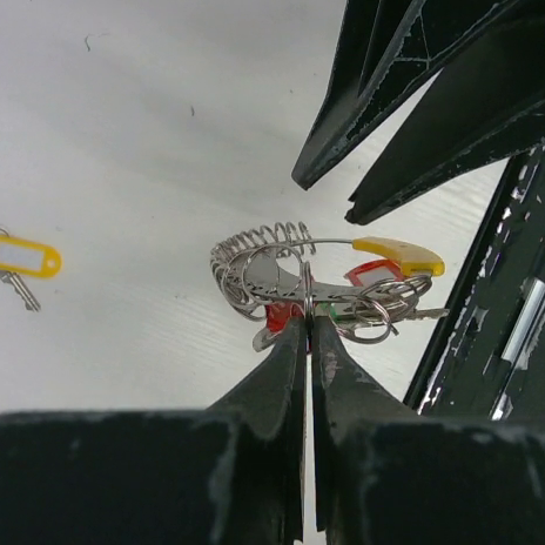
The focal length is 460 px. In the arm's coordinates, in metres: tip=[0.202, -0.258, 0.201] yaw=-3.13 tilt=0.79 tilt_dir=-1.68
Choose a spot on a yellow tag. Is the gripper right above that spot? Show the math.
Yellow tag: at (5, 251)
Where the gripper would land: (281, 265)
Offset right in the picture ≈ -0.184 m
Offset up in the picture ≈ 0.014 m
Picture right, in the arm's axes = (cos(yaw), sin(yaw)) = (cos(-3.13), sin(-3.13)) = (-1.000, -0.012)
Picture up, in the arm's axes = (-sin(yaw), cos(yaw)) = (0.012, -1.000)
Move = offset right * picture right + offset up * picture up = -0.184 * (-1.000, -0.012) + 0.014 * (0.012, -1.000) = (0.184, -0.012) m
Target = tip + move = (0.202, -0.258) + (0.184, -0.012) = (0.386, -0.270) m
Length of the move = sqrt(0.184^2 + (-0.012)^2) = 0.184 m
Lined up (within 0.02 m)? 0.184 >= 0.02, so no
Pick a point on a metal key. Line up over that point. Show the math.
Metal key: at (7, 277)
Where the gripper would land: (281, 265)
Offset right in the picture ≈ -0.185 m
Offset up in the picture ≈ -0.003 m
Picture right, in the arm's axes = (cos(yaw), sin(yaw)) = (cos(-3.13), sin(-3.13)) = (-1.000, -0.012)
Picture up, in the arm's axes = (-sin(yaw), cos(yaw)) = (0.012, -1.000)
Move = offset right * picture right + offset up * picture up = -0.185 * (-1.000, -0.012) + (-0.003) * (0.012, -1.000) = (0.185, 0.005) m
Target = tip + move = (0.202, -0.258) + (0.185, 0.005) = (0.387, -0.253) m
Length of the move = sqrt(0.185^2 + 0.005^2) = 0.185 m
Lined up to begin with (within 0.02 m)? 0.185 >= 0.02, so no
